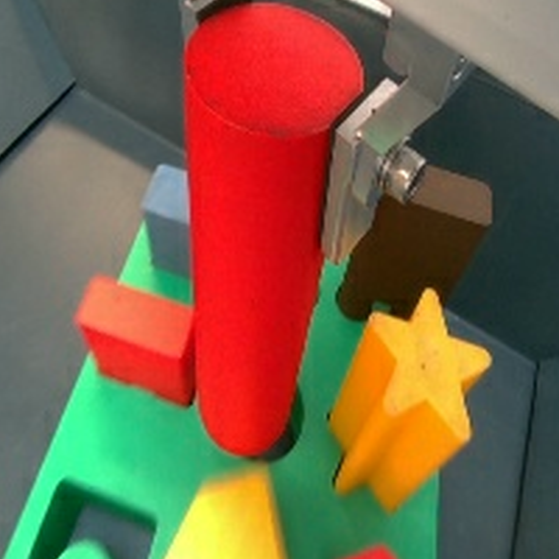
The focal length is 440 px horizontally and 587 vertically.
Input: In three-dimensional space, how far apart are point <127, 252> and point <440, 255>? Use a full sentence.
Output: The real-world distance between point <127, 252> and point <440, 255> is approximately 25.8 cm.
Input: Depth of point <127, 252> minus depth of point <339, 473>? Use a full sentence.
Output: In this image, point <127, 252> is behind point <339, 473> by roughly 12.0 cm.
Input: Could you estimate how far point <440, 255> is from the camera? Tell me briefly.
Output: Point <440, 255> lies at roughly 24.9 cm from the camera.
Input: Estimate, in the real 3D scene, the distance from point <493, 331> to point <76, 216>. Tell me briefly.
Output: The distance from point <493, 331> to point <76, 216> is 37.2 cm.
Input: Could you estimate how far point <493, 331> is from the camera? Tell me briefly.
Output: The range from the camera to point <493, 331> is 37.4 cm.
